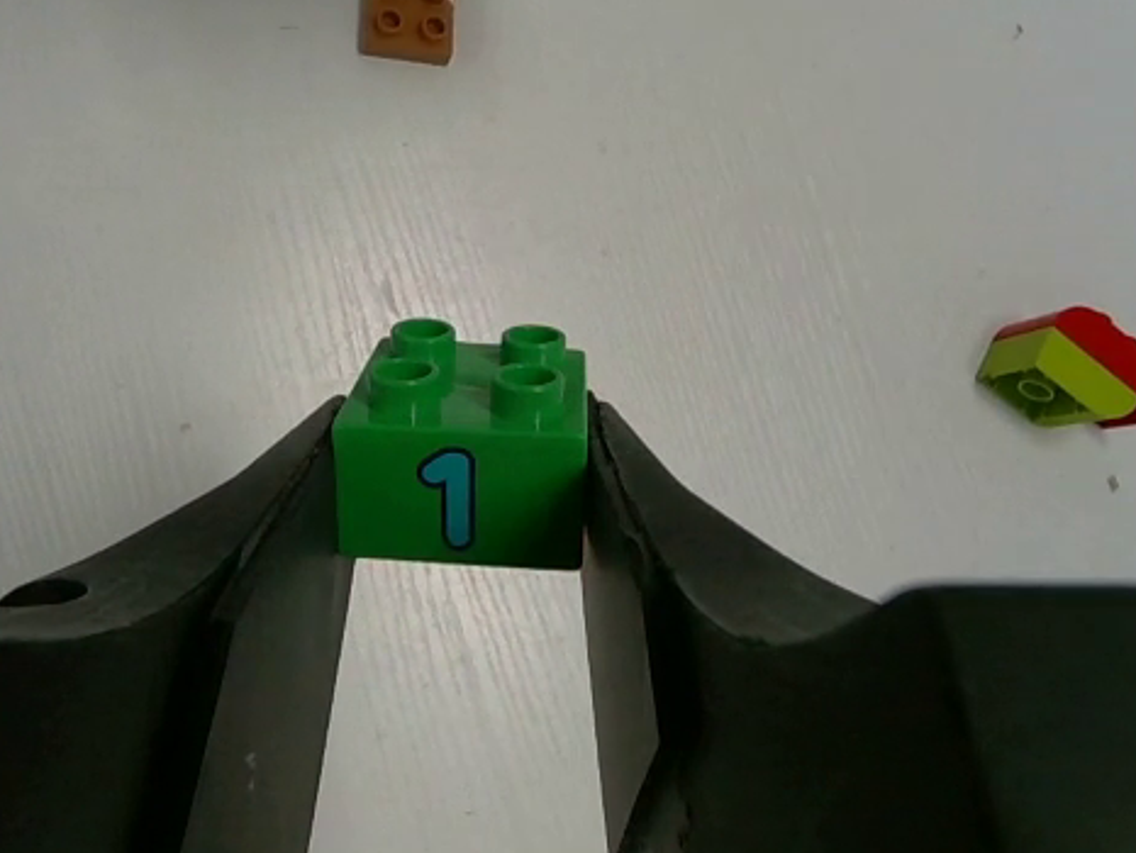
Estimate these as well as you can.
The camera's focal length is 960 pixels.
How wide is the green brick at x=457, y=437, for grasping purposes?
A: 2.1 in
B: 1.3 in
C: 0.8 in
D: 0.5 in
B: 1.3 in
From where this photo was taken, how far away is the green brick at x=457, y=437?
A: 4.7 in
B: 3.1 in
A: 4.7 in
